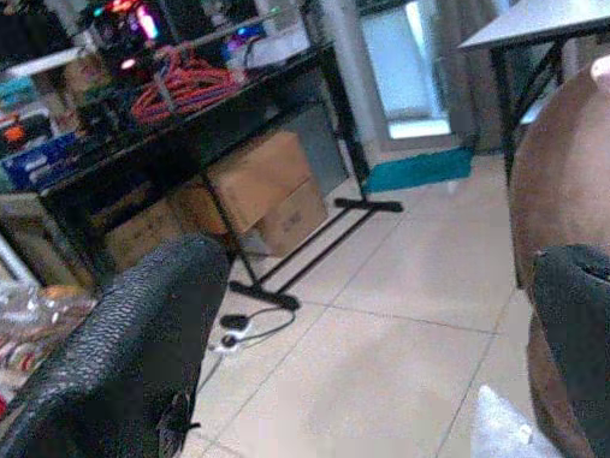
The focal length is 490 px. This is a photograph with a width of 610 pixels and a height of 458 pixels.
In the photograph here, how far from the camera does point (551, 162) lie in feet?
2.297

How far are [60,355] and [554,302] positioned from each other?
8.3 cm

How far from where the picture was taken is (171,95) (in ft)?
4.999

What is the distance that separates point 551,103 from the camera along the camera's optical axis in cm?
76.9

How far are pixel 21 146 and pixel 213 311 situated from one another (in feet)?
6.053

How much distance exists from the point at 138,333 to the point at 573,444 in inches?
27.76

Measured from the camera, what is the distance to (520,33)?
1022 mm

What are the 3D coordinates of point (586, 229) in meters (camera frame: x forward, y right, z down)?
(0.674, 0.404, 0.000)

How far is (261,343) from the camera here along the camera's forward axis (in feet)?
5.197

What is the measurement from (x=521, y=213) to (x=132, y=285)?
71.7cm

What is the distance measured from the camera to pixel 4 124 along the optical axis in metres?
1.702

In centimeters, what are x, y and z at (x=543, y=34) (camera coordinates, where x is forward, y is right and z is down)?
(98.0, 49.6, -40.6)

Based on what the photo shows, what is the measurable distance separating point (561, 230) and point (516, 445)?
0.982 feet

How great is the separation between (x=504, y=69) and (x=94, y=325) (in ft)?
3.920

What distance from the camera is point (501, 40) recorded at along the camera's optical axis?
1.035m

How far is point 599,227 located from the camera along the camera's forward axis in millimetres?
681

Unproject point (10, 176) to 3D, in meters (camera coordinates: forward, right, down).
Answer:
(1.592, -0.913, -0.165)

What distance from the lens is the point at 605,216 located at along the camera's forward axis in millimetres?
686
